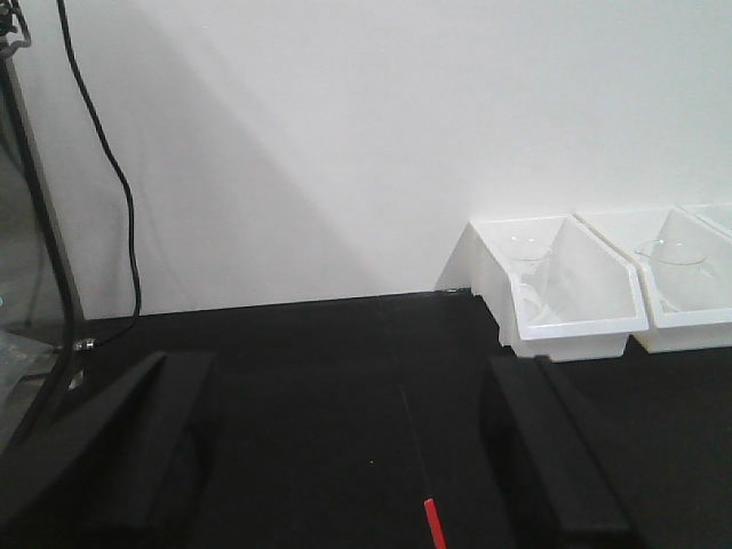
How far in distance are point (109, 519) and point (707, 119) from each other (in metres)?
0.944

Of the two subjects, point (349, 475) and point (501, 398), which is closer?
point (501, 398)

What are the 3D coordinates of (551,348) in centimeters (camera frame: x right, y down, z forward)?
(24.1, 12.1, 68.8)

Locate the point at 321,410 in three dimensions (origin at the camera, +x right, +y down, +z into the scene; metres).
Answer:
(-0.036, 0.184, 0.645)

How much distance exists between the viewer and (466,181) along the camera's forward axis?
2.700 feet

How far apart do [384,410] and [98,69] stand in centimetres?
55.1

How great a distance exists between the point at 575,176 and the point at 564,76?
0.488 ft

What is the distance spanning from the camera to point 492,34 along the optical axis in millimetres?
743

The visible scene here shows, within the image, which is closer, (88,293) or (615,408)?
(615,408)

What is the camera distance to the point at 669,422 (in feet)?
1.978

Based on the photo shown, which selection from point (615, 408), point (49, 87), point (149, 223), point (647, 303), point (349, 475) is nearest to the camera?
point (349, 475)

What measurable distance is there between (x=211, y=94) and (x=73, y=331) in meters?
0.342

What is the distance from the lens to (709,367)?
68.4cm

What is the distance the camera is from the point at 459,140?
79.6 cm

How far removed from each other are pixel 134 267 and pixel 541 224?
584mm

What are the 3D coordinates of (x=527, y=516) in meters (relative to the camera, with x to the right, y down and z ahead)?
(0.027, 0.041, 0.086)

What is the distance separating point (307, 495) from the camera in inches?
21.12

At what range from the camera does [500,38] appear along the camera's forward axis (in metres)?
0.745

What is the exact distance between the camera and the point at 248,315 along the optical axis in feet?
2.779

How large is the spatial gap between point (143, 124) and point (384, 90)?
0.324 meters

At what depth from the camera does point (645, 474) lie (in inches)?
3.22

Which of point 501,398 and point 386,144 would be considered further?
point 386,144

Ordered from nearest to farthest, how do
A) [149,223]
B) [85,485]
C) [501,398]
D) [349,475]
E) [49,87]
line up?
1. [85,485]
2. [501,398]
3. [349,475]
4. [49,87]
5. [149,223]
